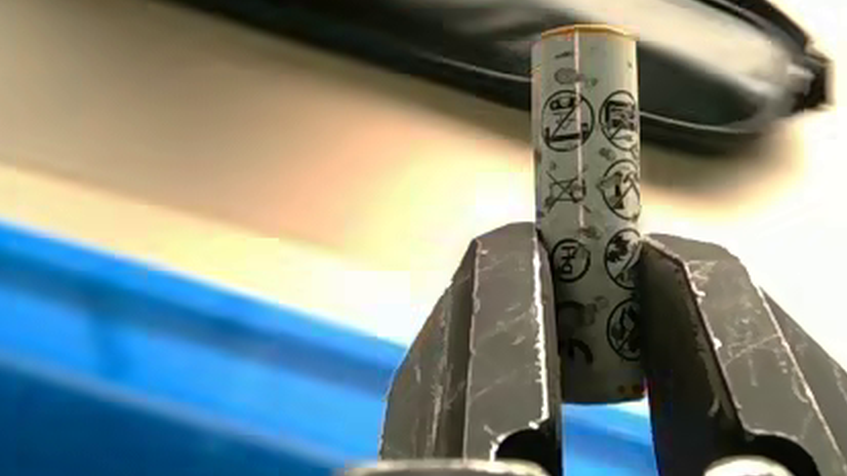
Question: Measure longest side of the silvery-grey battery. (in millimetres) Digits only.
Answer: 47

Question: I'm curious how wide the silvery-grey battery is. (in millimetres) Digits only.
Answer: 13

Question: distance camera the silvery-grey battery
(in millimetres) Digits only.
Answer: 99

